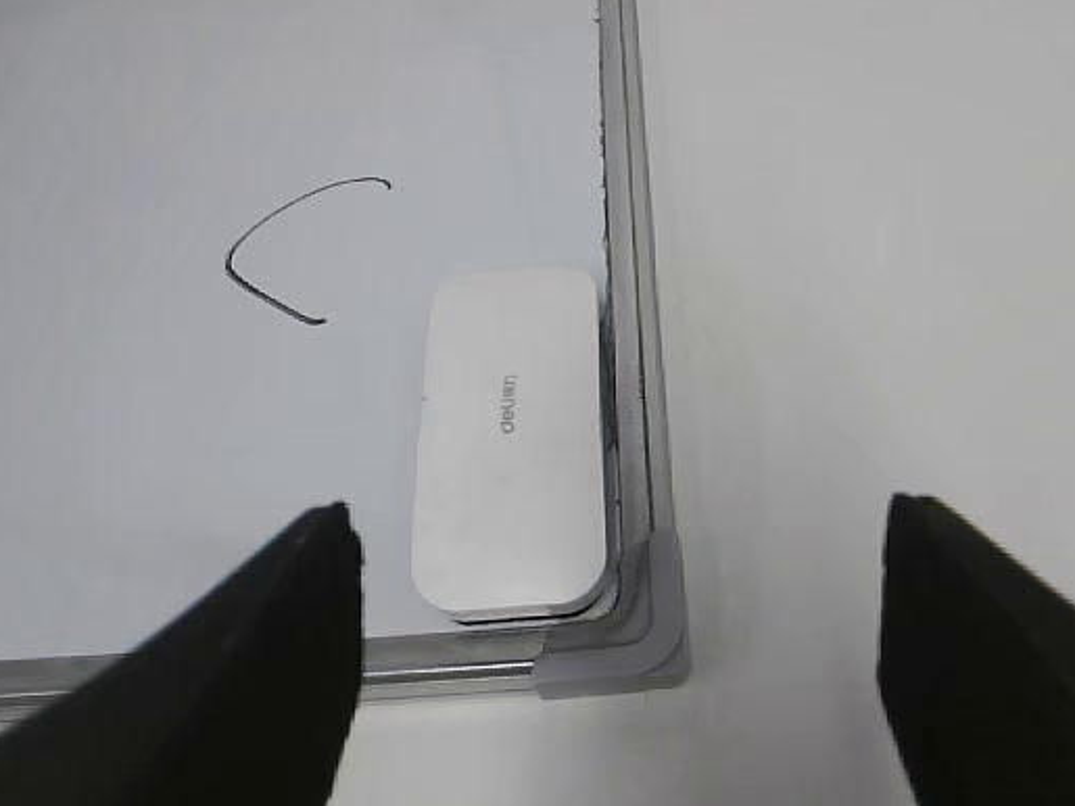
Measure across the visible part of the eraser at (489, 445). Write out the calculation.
Physical span ~ 6.1 cm
Opposite edges: (418, 445), (604, 445)
Apparent span = 604 - 418 = 186 px
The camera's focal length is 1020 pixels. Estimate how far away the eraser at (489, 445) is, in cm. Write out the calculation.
Depth = focal length * physical span / apparent span = 1020 * 6.1 / 186 = 33.5 cm
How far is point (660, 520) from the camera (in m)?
0.342
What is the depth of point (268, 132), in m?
0.474
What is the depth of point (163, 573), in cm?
34.9
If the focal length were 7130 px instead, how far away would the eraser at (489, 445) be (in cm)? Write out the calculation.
Depth = focal length * physical span / apparent span = 7130 * 6.1 / 186 = 233.8 cm
